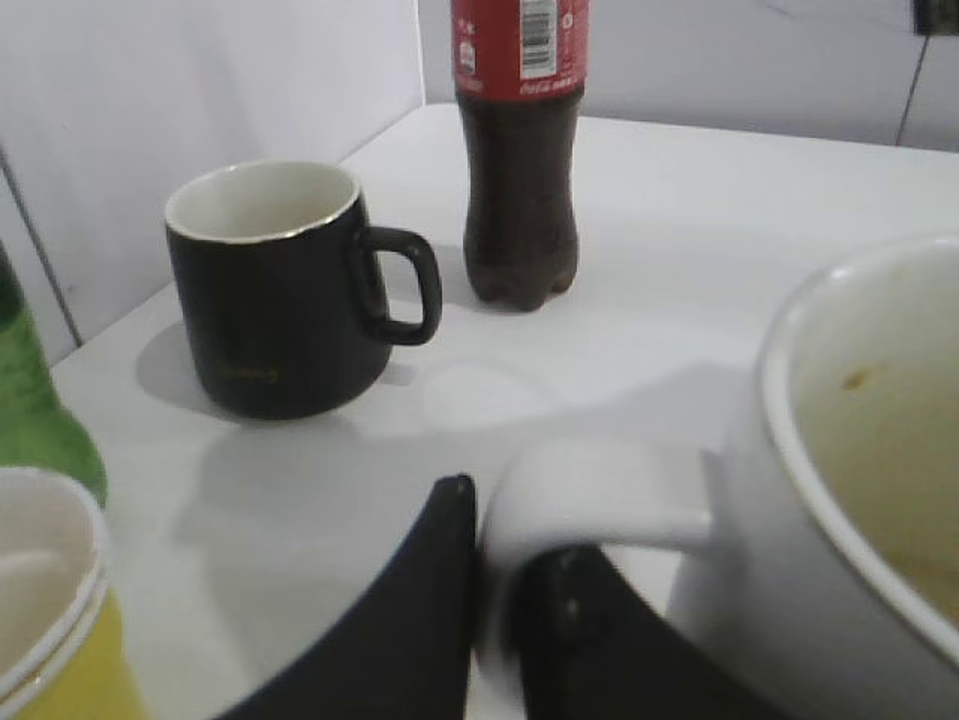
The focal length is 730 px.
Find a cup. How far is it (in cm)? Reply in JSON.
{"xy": [869, 497], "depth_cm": 13.1}
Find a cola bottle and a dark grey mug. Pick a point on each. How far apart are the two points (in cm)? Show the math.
Cola bottle: at (517, 150), depth ~ 34.4 cm
Dark grey mug: at (277, 287), depth ~ 29.2 cm
Offset in the image plane ~ 11.8 cm
Depth offset = 34.4 - 29.2 = 5.2 cm
Straight-line distance = sqrt(offset in the image plane**2 + depth offset**2) = sqrt(11.8**2 + 5.2**2) = 12.9 cm
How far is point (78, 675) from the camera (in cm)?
16.0
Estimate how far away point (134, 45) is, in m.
0.377
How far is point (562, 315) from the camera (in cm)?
38.7
